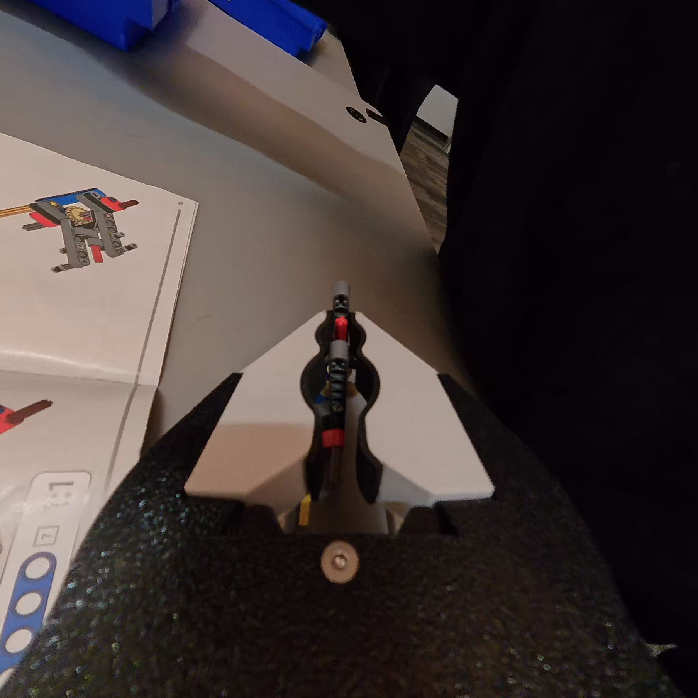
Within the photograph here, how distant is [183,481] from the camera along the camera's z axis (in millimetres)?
65

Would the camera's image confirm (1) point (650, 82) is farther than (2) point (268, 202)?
No

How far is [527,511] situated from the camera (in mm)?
62

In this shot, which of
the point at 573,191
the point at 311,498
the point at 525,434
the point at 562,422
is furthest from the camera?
the point at 525,434

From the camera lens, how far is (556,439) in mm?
203

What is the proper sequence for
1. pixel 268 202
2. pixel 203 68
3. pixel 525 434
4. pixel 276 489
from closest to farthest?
pixel 276 489 < pixel 525 434 < pixel 268 202 < pixel 203 68

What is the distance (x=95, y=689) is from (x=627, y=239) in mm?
222

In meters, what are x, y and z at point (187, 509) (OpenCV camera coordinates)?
(-0.032, 0.031, 0.060)

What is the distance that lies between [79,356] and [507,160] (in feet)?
0.861

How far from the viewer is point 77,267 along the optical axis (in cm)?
14.6

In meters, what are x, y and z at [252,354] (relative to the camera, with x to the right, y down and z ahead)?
(-0.054, 0.003, 0.172)

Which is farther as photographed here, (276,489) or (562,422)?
(562,422)

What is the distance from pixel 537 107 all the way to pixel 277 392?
0.224m

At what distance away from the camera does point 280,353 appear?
105mm

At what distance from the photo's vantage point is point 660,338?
14.9 centimetres

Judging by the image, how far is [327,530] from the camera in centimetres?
14.6

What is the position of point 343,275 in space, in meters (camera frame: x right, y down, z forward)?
(-0.005, -0.059, 0.250)

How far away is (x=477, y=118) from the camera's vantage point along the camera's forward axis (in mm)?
236

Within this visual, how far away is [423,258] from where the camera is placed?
336 mm

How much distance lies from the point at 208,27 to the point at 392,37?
26.9cm

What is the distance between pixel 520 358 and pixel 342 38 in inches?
40.10

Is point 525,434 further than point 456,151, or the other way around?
point 456,151

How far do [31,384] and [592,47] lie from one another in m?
0.290
